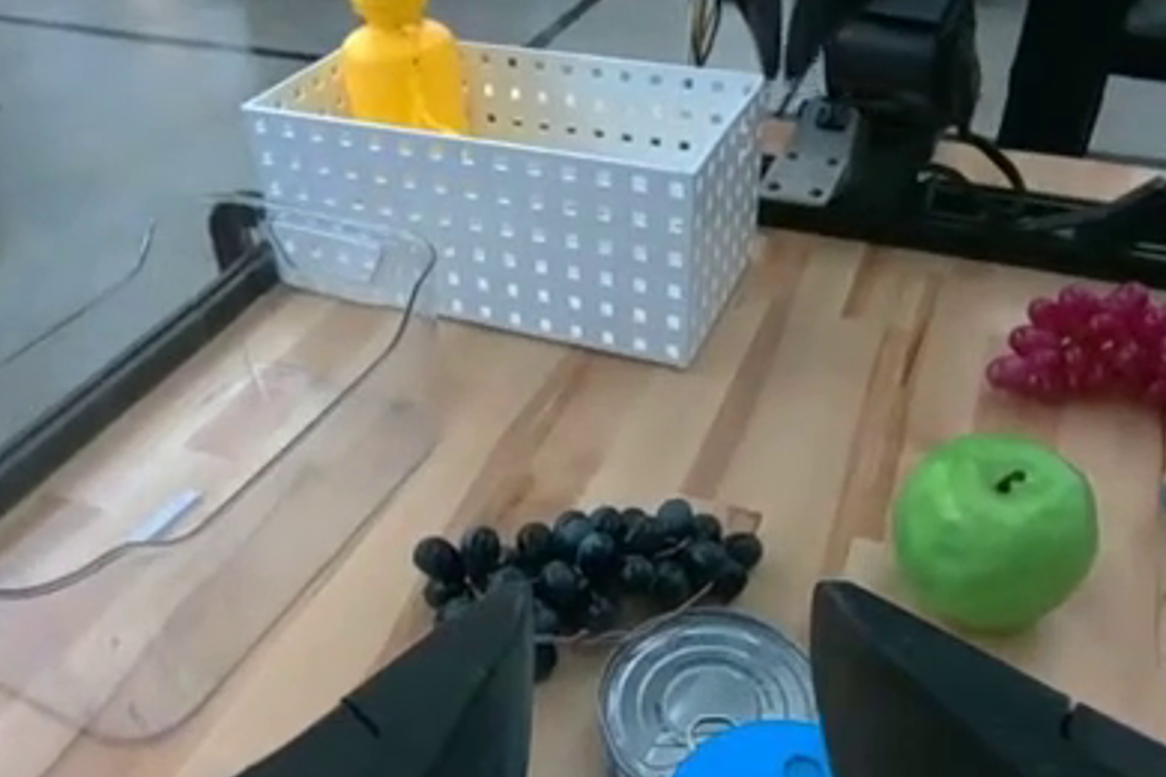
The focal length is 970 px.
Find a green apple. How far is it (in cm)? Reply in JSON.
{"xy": [994, 512], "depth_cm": 37.4}
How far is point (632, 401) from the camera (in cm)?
54.4
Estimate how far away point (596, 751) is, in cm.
37.7
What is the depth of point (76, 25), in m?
3.95
